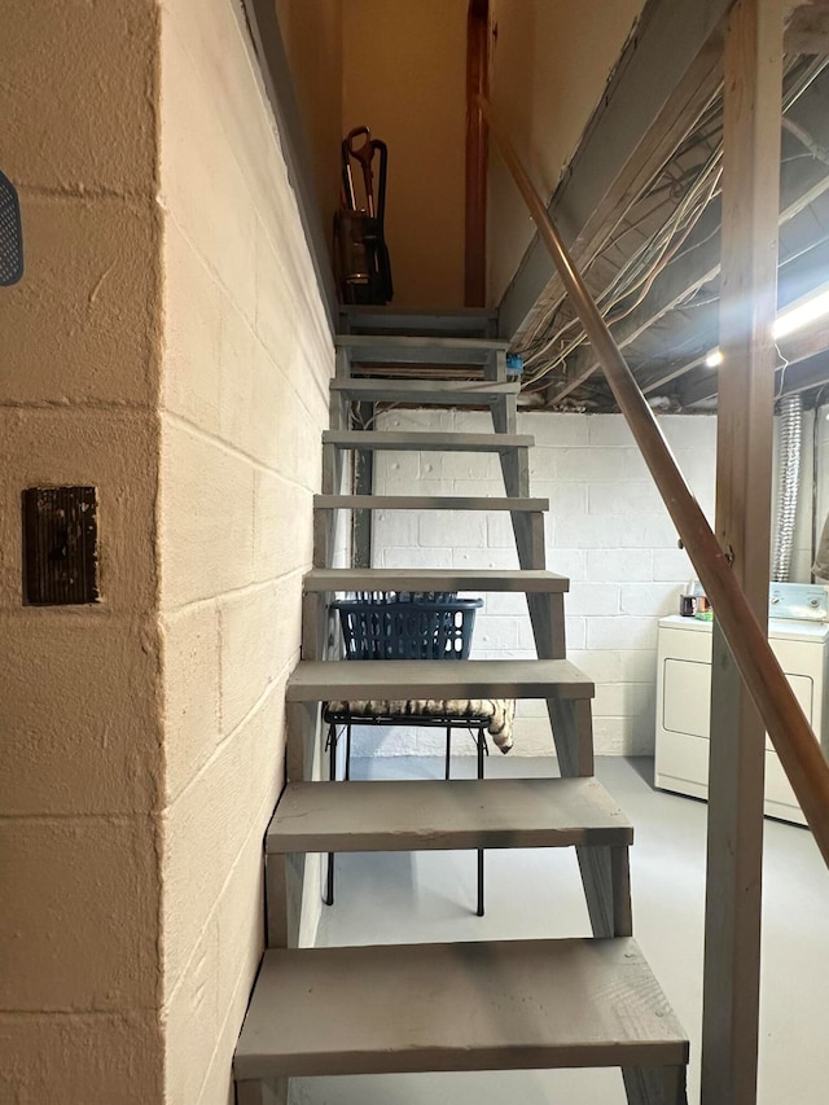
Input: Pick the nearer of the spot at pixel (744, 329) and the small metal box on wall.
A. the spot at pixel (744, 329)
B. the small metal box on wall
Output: B. the small metal box on wall
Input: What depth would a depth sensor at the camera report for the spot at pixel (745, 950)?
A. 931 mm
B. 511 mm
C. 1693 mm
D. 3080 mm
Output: A. 931 mm
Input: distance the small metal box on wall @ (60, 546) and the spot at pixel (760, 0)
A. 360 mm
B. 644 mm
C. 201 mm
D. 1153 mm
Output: D. 1153 mm
